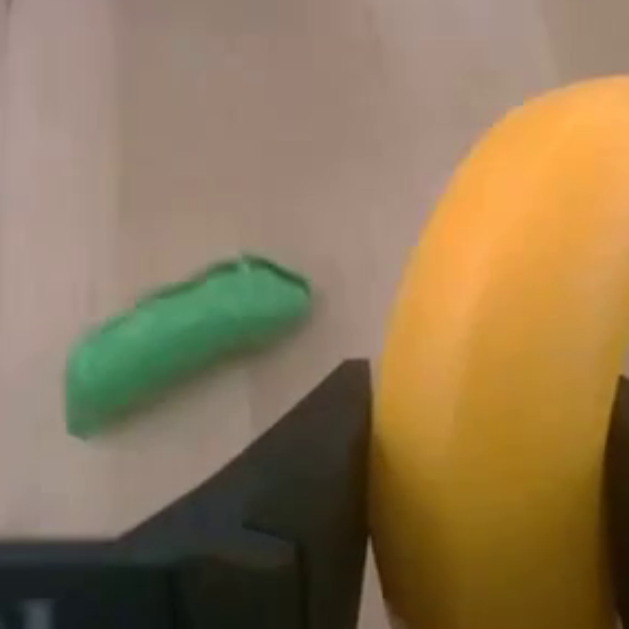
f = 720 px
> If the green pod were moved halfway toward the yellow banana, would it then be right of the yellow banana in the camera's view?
no
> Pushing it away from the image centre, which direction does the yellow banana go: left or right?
right
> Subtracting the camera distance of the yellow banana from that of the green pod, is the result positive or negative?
positive
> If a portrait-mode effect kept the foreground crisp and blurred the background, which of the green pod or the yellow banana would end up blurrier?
the green pod
